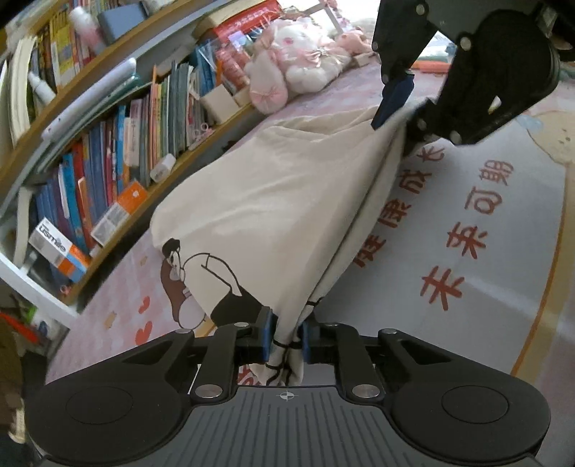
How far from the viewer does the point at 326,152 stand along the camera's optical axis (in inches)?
9.66

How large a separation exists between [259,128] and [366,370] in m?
0.491

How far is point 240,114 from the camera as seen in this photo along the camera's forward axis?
0.496 meters

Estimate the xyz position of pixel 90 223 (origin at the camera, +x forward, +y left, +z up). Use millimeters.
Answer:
(461, 427, 51)

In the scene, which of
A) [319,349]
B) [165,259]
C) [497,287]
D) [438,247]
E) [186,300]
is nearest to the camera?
[319,349]

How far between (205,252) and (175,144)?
0.388m

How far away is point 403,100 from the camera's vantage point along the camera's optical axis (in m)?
0.155

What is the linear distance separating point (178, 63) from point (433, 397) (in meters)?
0.704

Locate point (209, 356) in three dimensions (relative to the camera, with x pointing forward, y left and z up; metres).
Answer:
(0.074, 0.024, -0.033)

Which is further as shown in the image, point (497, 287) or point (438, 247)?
point (438, 247)

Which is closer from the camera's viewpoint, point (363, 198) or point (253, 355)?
point (253, 355)

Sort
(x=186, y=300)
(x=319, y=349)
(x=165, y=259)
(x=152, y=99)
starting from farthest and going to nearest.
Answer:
1. (x=152, y=99)
2. (x=165, y=259)
3. (x=186, y=300)
4. (x=319, y=349)

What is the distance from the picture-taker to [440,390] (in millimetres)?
53

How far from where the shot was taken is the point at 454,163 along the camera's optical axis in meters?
0.181

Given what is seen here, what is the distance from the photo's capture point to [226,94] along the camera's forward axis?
1.572 feet

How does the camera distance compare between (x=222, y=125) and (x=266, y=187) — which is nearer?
(x=266, y=187)

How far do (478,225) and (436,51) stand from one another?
42.3 cm

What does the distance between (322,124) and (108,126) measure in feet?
1.425

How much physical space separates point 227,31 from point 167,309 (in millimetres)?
603

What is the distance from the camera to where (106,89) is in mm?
329

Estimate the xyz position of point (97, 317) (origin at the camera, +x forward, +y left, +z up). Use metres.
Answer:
(0.363, 0.328, -0.121)

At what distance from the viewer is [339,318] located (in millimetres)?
157

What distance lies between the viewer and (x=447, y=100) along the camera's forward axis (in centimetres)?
10.9
